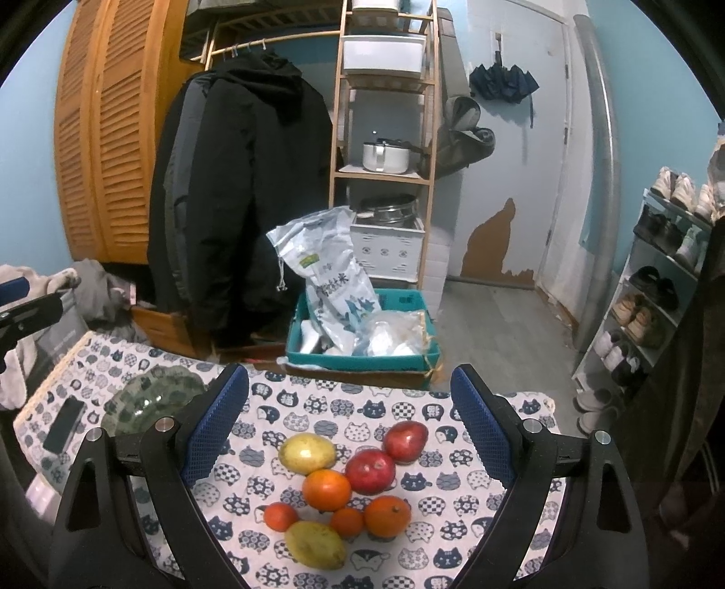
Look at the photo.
Of the bowl at (154,401) and the teal crate at (363,349), the lower depth value goes to the bowl.
The distance from the camera to pixel (146,238) comes out to 73.0 centimeters.
The teal crate at (363,349) lies at a distance from the bowl at (154,401) of about 48.0 centimeters.
The camera is separated from pixel (413,59) by 52.7 centimeters.
As the crow flies, pixel (308,200) to pixel (422,102) is 60.9 centimeters.
